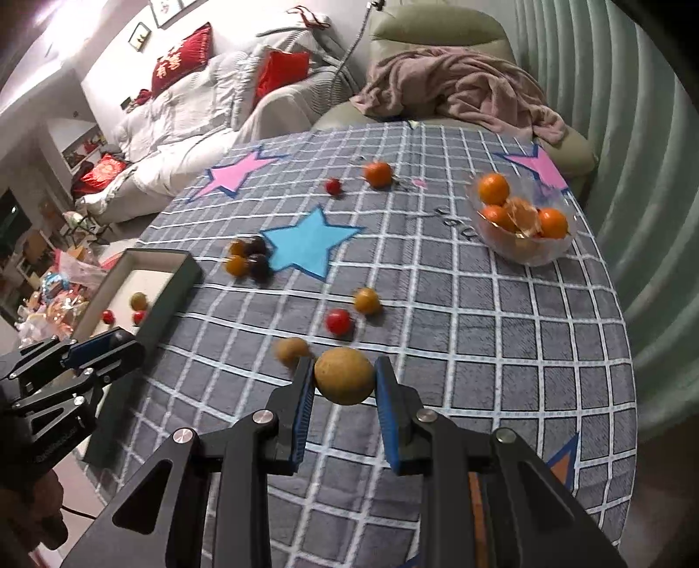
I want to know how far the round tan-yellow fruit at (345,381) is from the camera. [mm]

roughly 105 millimeters

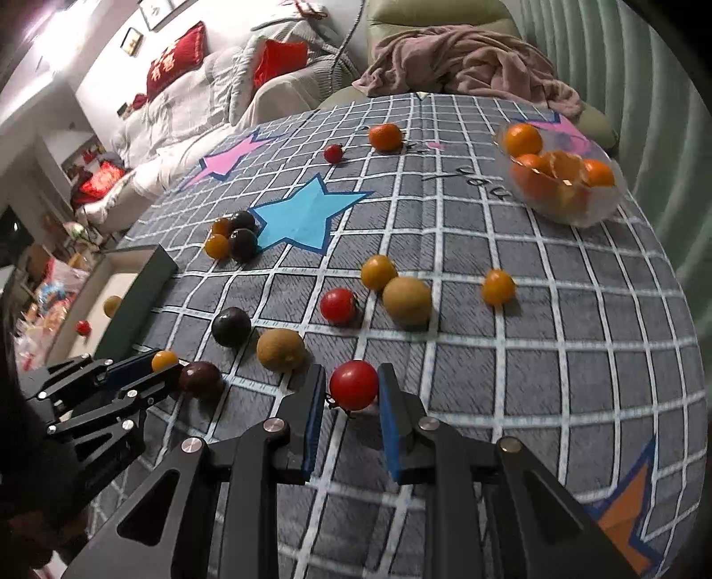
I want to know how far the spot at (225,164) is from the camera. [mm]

roughly 412 millimeters

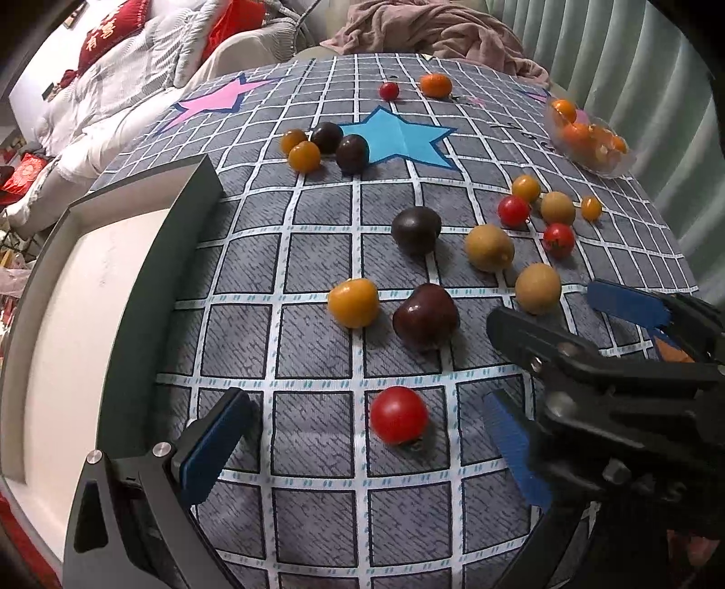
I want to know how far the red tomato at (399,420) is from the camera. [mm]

roughly 93 millimeters

